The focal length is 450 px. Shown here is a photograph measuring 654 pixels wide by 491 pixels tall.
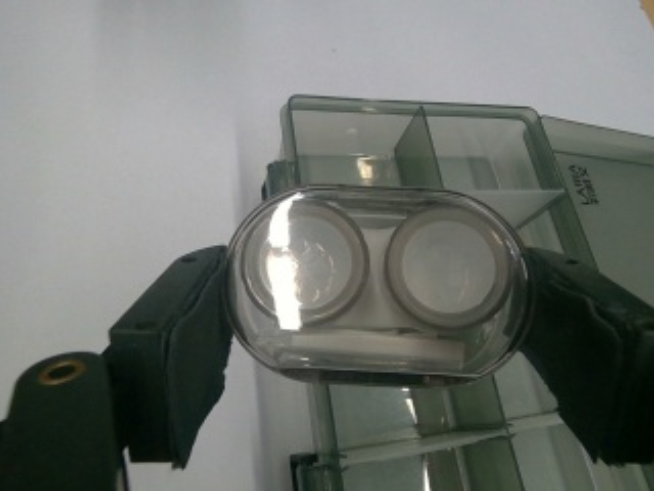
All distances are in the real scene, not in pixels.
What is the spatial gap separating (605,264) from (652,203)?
0.215ft

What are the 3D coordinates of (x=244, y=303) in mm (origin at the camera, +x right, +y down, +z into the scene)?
(-16, 11, 85)

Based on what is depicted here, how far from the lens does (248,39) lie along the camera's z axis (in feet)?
0.839

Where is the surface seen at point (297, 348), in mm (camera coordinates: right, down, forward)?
(-6, 19, 84)

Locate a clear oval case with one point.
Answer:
(377, 287)

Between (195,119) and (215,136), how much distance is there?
0.54 inches

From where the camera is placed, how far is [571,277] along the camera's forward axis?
0.080 meters

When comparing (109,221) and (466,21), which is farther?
(466,21)

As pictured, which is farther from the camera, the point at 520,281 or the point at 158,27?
the point at 158,27

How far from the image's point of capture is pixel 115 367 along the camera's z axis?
0.212ft

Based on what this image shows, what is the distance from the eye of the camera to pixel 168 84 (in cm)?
23.2

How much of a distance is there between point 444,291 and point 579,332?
0.024m

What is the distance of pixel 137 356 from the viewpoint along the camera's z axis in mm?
64

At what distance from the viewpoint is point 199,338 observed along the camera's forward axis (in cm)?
7.6

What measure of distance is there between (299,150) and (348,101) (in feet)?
0.127

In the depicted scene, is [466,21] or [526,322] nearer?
[526,322]

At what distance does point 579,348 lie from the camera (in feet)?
0.244

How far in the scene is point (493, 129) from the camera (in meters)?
0.229
